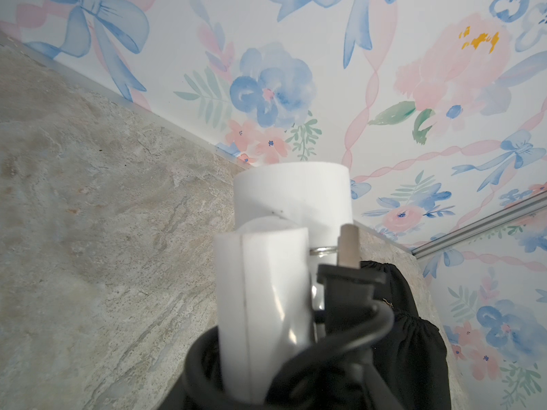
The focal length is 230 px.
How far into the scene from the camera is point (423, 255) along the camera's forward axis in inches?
34.04

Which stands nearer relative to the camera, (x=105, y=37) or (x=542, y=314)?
(x=105, y=37)

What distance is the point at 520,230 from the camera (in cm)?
68.3

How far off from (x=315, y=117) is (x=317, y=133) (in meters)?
0.036

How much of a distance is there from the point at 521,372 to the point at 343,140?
74.7 cm

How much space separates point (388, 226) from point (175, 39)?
734 mm

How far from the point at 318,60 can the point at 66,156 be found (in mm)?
387

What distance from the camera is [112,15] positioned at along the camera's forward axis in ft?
1.105

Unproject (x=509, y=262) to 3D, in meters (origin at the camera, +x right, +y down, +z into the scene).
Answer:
(0.716, 0.164, 0.677)

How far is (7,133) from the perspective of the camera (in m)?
0.272

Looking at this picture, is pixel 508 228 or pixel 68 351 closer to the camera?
pixel 68 351

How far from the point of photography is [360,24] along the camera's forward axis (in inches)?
13.82

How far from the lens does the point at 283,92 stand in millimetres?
422

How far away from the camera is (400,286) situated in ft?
1.556

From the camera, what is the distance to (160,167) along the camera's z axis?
0.370m

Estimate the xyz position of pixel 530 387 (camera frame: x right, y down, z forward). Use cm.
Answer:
(65.6, 43.6, 56.4)

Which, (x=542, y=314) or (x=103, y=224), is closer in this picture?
(x=103, y=224)
